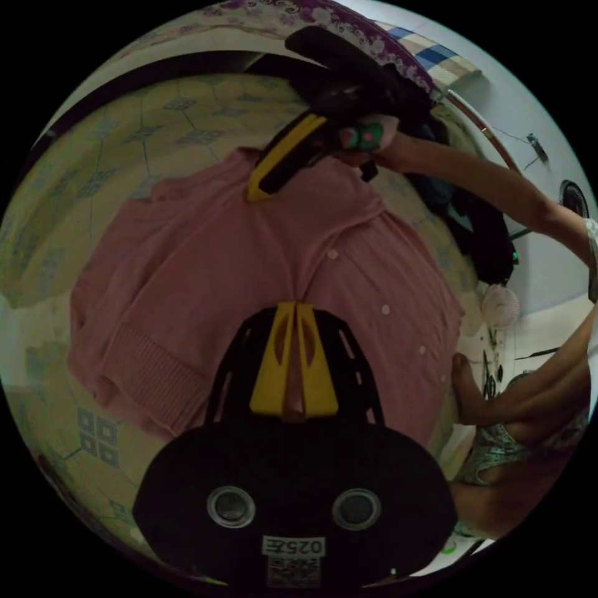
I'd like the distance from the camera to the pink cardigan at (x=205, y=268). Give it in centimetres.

15.0 cm.

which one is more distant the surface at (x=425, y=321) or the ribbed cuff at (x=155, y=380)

The surface at (x=425, y=321).

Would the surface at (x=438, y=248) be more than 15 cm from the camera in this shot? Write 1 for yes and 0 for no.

1

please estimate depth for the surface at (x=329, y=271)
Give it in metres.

0.207 m.

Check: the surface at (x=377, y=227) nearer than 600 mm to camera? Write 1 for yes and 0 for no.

1

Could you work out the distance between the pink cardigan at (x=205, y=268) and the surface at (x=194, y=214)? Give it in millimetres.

70 mm.

